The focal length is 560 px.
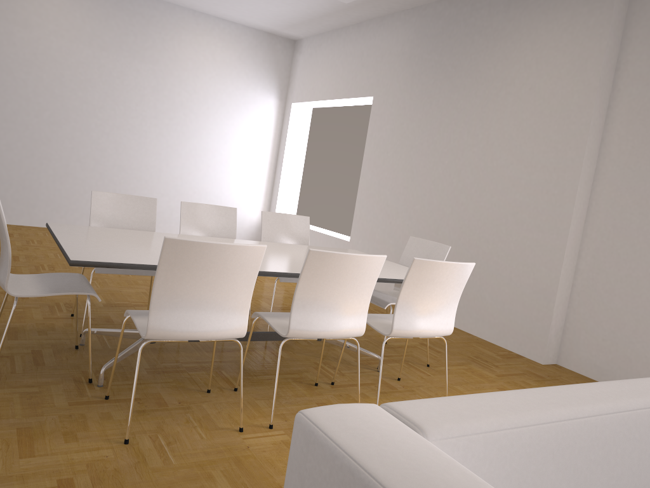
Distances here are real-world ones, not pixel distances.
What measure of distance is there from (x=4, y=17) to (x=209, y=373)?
636 cm

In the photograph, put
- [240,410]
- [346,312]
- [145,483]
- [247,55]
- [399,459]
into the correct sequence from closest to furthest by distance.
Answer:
1. [399,459]
2. [145,483]
3. [240,410]
4. [346,312]
5. [247,55]

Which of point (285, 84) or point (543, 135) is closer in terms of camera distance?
point (543, 135)

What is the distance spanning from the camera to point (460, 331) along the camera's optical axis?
5.63 m

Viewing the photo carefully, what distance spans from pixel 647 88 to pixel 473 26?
6.68 ft

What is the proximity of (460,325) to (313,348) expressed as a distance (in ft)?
6.76

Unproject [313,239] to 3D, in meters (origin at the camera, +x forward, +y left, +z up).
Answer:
(8.35, 0.17, -0.11)

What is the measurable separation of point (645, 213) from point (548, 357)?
144 centimetres

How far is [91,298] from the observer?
4675 mm

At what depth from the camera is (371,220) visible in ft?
23.5

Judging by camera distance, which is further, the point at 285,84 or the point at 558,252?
the point at 285,84

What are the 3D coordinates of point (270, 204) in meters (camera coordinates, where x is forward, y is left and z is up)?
(9.68, 0.93, 0.48)

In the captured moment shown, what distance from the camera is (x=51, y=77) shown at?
303 inches

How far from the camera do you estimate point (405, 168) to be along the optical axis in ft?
21.9

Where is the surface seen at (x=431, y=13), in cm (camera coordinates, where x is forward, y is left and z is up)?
(652, -124, 253)

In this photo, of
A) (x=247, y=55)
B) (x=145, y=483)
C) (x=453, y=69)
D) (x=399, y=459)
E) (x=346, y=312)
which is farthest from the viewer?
(x=247, y=55)

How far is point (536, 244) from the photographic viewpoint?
16.5 feet

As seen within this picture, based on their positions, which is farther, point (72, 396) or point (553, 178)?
point (553, 178)

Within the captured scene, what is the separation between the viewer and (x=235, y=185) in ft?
30.5

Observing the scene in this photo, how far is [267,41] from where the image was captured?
30.2 ft

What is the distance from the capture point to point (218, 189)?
9164mm

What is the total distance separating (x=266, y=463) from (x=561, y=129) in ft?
12.7

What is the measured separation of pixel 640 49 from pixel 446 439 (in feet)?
15.2
